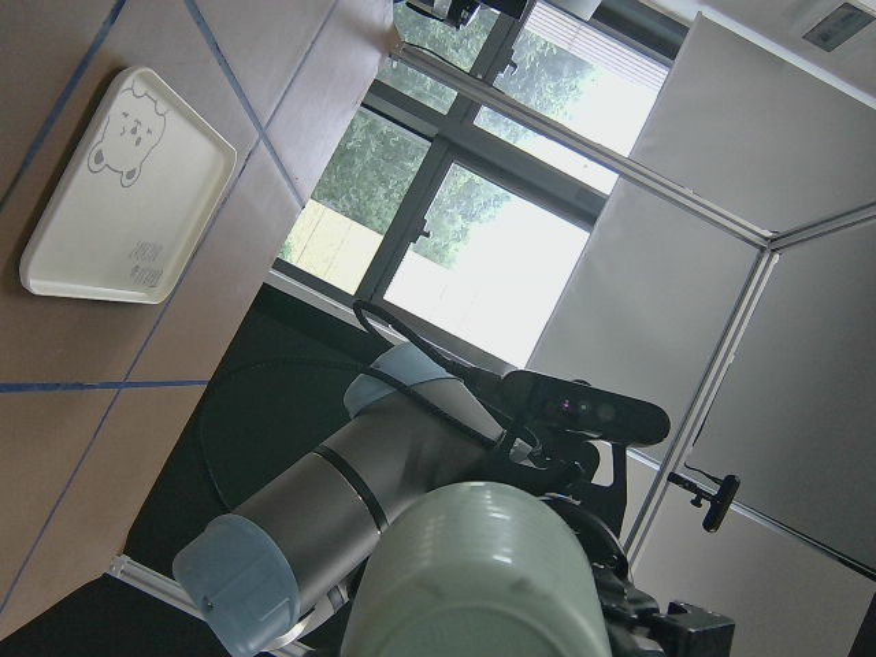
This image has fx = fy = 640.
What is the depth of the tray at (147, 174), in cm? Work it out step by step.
Real size ≈ 22.3 cm
Opposite edges: (84, 297), (184, 102)
Size in the image = sqrt((184 - 84)^2 + (297 - 102)^2) = 219 px
Depth = focal length * real size / size in the image = 640 * 22.3 / 219 = 65.2 cm
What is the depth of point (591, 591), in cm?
20.5
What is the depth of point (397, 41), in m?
1.301
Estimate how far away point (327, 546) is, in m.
0.345
